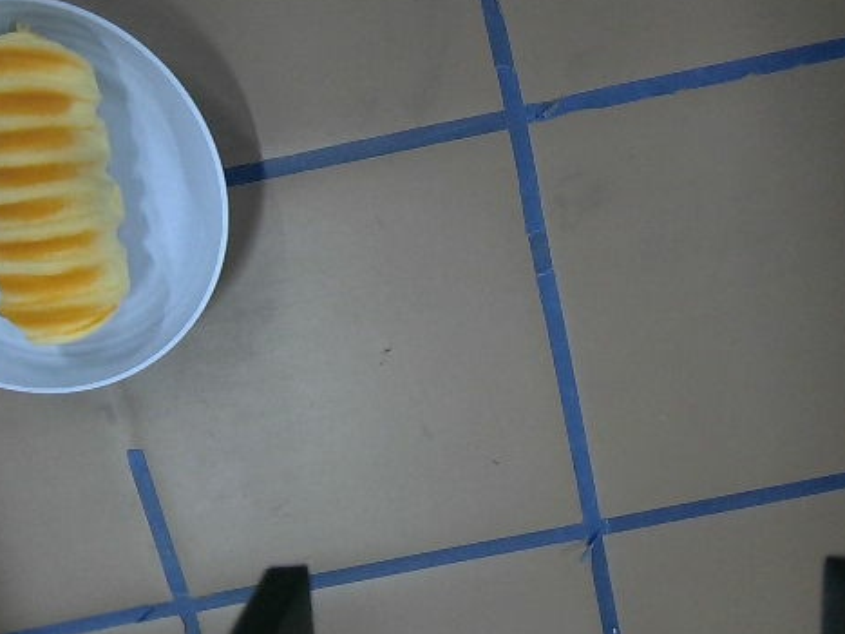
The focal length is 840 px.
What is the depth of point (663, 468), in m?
0.481
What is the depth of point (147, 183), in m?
0.440
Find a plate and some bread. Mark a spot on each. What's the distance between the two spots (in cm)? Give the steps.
Plate: at (163, 158), depth ≈ 43.7 cm
Bread: at (47, 196), depth ≈ 39.8 cm
Gap across the image ≈ 4.6 cm
Depth gap = 43.7 − 39.8 = 3.9 cm
Total distance = √(gap across the image² + depth gap²) = √(4.6² + 3.9²) = 6.0 cm
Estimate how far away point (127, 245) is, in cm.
44.7
